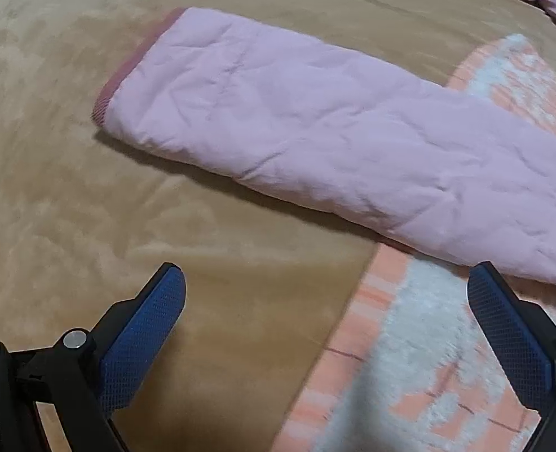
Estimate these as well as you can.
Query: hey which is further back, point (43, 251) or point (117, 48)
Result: point (117, 48)
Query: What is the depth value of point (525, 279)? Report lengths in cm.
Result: 21.2
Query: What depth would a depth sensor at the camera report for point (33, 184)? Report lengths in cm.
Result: 18.9
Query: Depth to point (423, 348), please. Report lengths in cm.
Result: 18.3
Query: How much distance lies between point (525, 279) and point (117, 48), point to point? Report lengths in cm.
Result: 38.4
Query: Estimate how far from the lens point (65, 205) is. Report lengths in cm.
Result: 18.9
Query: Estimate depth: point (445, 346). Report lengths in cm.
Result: 18.5
